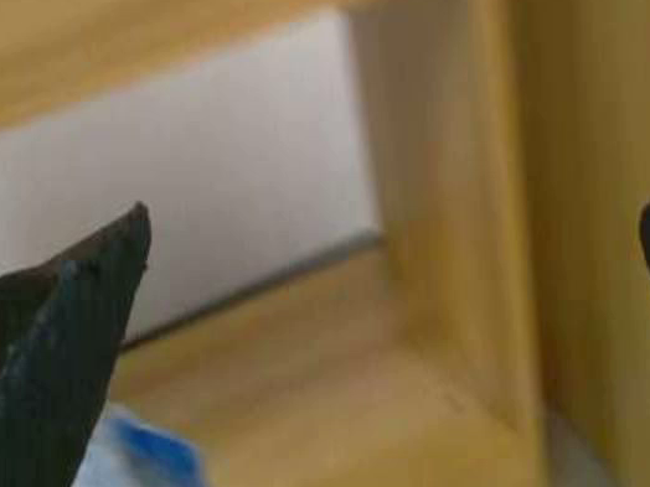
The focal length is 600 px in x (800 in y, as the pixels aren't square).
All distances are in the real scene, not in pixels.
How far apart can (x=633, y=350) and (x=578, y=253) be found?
7.8cm

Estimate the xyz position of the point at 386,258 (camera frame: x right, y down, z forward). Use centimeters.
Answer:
(8.1, 1.4, 78.7)

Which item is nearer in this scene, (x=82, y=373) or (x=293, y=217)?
(x=82, y=373)

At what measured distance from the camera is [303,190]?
35.19 inches

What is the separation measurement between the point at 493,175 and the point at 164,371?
437 millimetres

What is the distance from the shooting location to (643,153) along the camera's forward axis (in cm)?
42.2

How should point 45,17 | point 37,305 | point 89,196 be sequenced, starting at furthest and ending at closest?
point 89,196, point 45,17, point 37,305

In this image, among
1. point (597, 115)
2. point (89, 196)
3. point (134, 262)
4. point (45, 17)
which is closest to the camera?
point (134, 262)

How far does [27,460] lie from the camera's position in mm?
83

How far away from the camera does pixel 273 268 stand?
0.922 meters

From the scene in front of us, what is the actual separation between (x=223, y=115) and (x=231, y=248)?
148 mm

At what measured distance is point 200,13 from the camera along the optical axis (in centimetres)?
35.5

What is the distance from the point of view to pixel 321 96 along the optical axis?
0.864 m

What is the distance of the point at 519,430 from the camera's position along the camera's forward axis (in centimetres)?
52.4

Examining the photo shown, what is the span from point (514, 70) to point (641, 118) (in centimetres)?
16.1

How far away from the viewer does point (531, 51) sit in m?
0.520

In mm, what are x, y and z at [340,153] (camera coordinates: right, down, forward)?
(24, -102, 893)

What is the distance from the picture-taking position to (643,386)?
0.498 meters

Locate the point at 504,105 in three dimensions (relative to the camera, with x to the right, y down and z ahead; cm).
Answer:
(13.1, -7.5, 43.0)

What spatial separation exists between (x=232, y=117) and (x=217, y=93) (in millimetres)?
32

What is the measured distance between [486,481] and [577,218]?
19.3 centimetres

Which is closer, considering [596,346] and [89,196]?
[596,346]

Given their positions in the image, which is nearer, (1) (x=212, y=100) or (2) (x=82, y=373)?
(2) (x=82, y=373)
